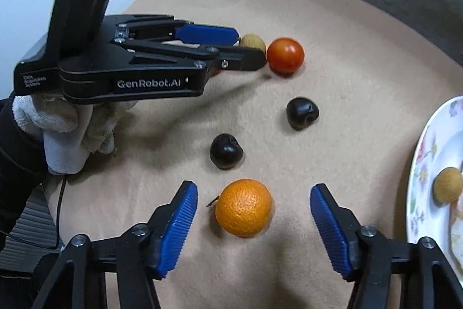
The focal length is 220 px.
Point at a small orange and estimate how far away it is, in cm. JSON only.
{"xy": [244, 208], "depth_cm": 12.0}
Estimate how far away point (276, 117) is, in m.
0.17
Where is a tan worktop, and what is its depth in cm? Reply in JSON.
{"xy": [340, 53], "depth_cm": 18.9}
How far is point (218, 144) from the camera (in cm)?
15.5
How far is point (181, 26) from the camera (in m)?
0.17
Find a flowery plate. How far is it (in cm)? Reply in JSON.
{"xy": [427, 151], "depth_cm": 11.5}
